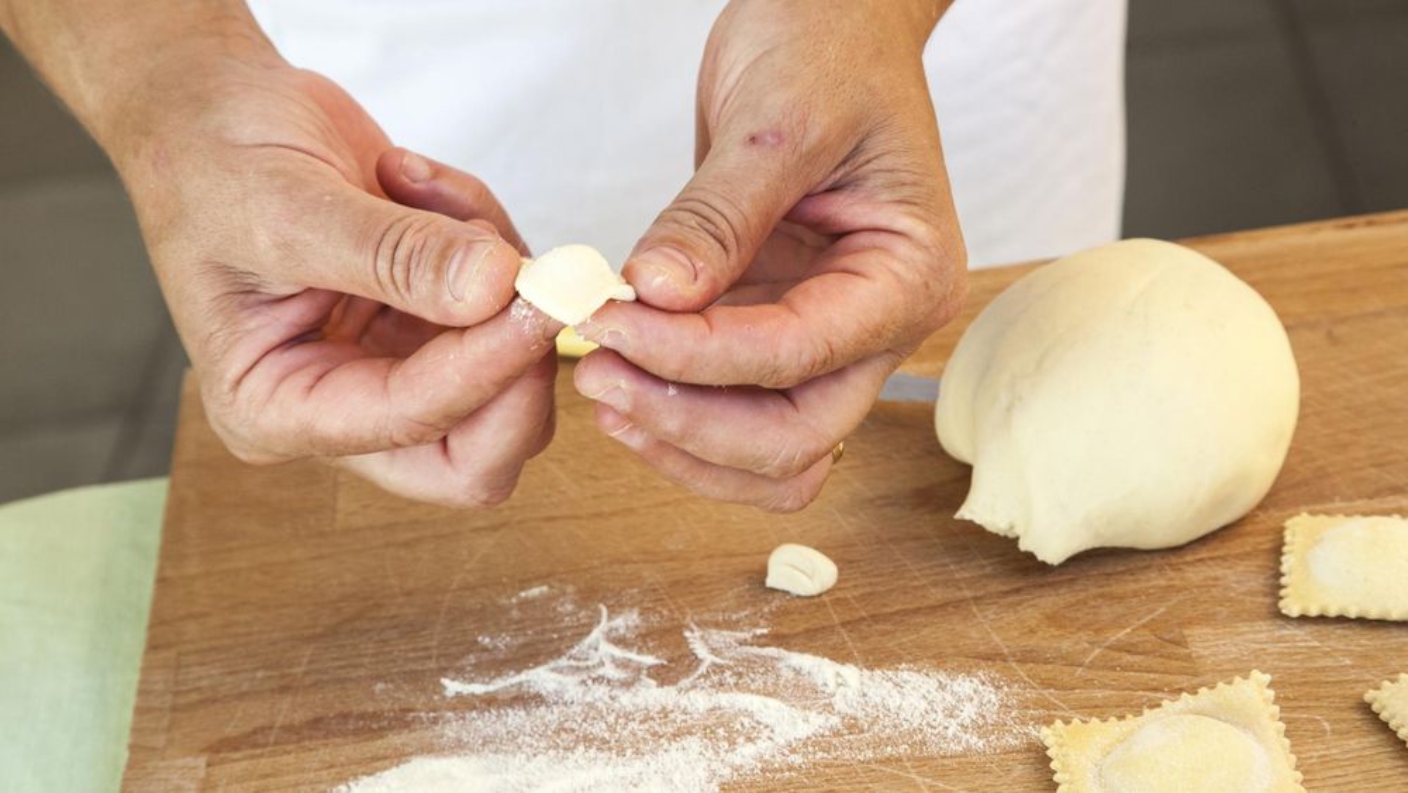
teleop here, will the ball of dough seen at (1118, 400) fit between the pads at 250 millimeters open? Yes.
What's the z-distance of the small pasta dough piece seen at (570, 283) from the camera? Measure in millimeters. Roughly 528 millimeters.
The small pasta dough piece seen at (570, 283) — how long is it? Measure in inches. Roughly 1.1 inches.
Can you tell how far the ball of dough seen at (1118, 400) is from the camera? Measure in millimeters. Roughly 646 millimeters.
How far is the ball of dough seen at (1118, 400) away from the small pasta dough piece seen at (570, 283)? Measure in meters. Roughly 0.193 meters.
